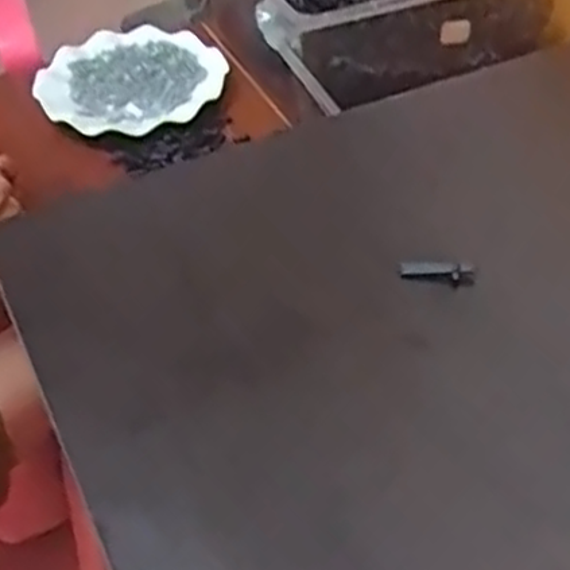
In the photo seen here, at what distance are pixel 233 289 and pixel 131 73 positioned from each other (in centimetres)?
53.6

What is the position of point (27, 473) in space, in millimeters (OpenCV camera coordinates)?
(-327, 240, 1170)

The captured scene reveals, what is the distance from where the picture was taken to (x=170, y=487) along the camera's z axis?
0.41 meters

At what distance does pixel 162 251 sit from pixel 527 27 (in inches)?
21.47

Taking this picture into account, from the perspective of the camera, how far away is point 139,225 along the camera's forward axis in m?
0.55

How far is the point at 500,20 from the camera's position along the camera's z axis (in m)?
0.92

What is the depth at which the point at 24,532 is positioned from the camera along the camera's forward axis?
1217 mm

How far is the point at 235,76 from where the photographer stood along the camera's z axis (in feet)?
3.28

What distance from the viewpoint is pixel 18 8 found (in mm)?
1387

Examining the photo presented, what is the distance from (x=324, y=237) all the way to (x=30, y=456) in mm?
761

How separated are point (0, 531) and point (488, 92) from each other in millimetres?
926

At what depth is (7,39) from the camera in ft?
3.89

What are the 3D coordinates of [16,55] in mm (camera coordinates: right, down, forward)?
(-338, -288, 1193)

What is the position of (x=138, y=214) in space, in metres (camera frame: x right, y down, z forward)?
(-0.085, -0.040, 0.543)

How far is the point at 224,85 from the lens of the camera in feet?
3.23

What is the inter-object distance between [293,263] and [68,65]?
0.61 m

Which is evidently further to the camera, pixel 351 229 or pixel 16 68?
pixel 16 68

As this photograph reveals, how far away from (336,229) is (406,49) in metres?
0.47

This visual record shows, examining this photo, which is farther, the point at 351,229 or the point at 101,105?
the point at 101,105

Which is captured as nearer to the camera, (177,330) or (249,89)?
(177,330)

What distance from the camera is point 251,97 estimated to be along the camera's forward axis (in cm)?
98.7

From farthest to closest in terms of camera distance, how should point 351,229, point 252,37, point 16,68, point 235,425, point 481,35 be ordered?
point 16,68
point 252,37
point 481,35
point 351,229
point 235,425

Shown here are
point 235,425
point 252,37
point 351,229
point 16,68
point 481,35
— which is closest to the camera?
point 235,425
